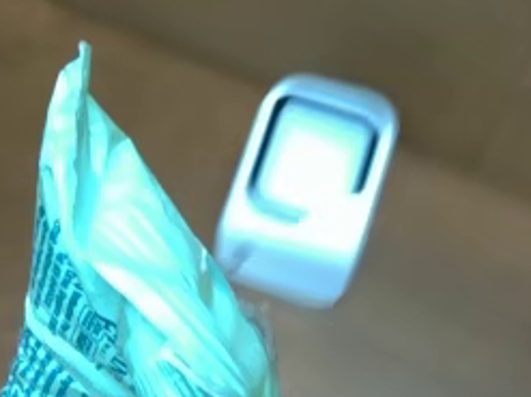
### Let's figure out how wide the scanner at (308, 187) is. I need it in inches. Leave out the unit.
3.6

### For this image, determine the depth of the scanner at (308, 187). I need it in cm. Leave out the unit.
44.1

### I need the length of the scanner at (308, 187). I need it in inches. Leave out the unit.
5.9

